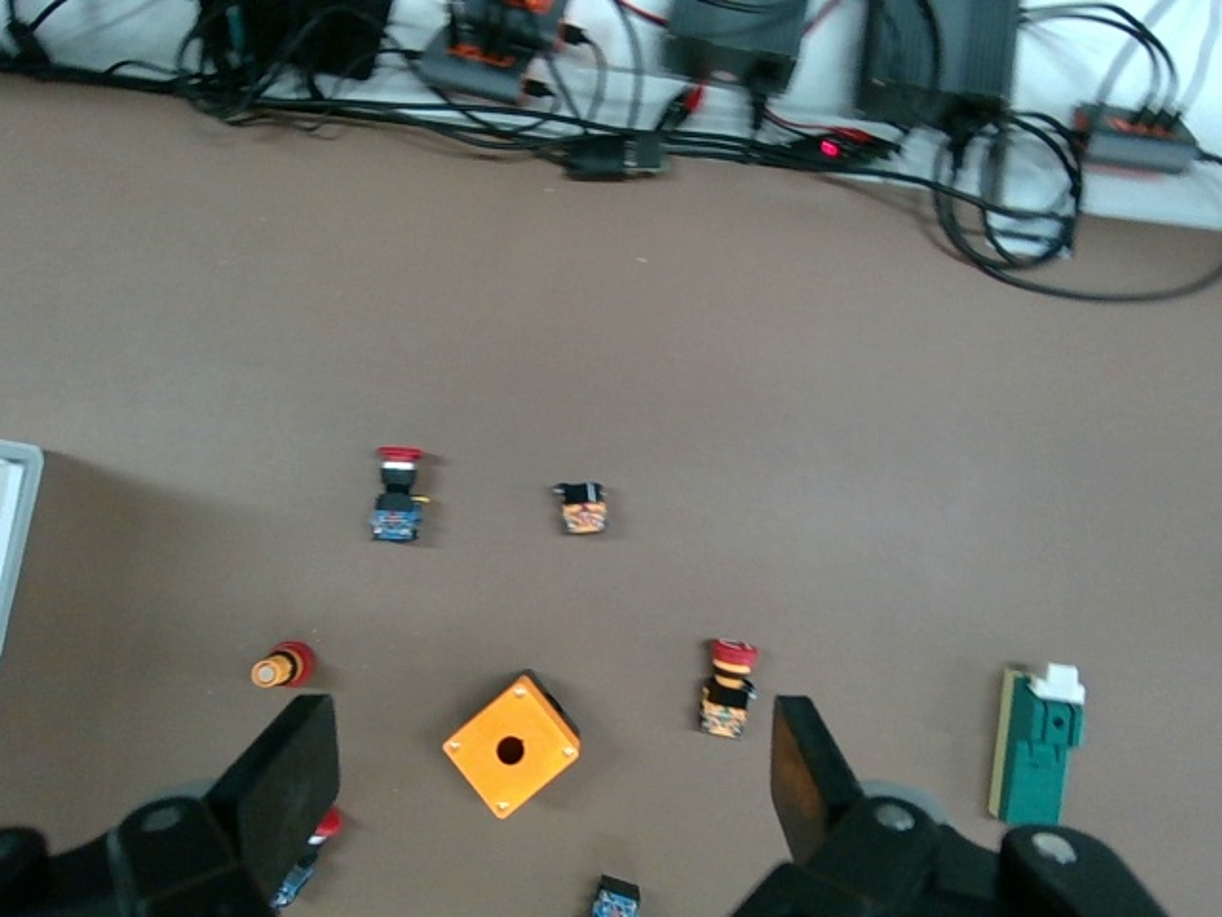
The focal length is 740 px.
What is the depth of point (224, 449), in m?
0.641
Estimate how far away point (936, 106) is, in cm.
63.6
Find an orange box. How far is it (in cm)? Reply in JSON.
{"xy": [516, 746], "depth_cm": 56.5}
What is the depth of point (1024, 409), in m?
0.653
